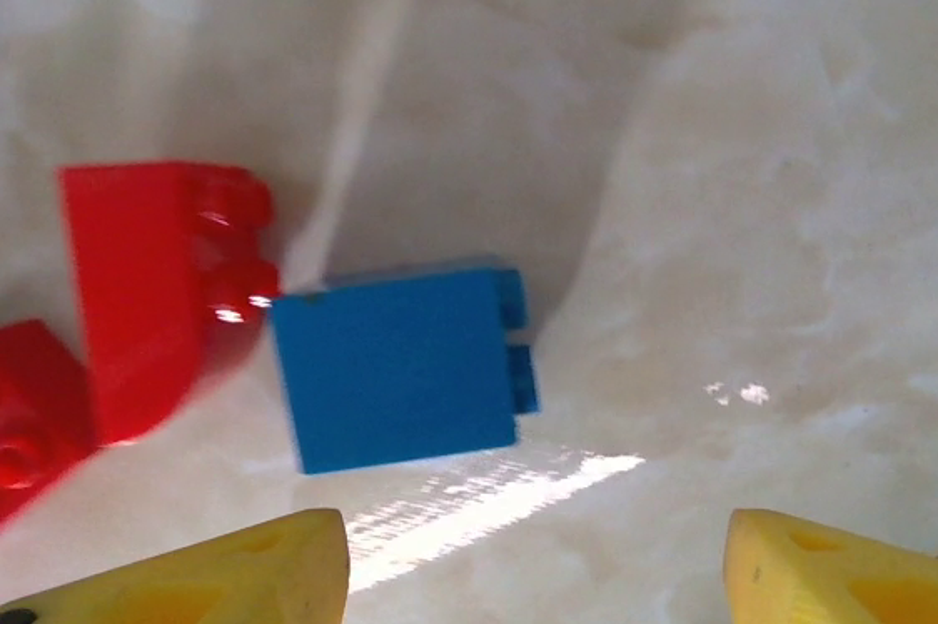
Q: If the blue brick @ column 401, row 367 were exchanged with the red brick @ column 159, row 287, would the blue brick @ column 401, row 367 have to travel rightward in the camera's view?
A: No
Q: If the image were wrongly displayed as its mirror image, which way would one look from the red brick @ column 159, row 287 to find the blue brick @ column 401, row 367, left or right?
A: Left
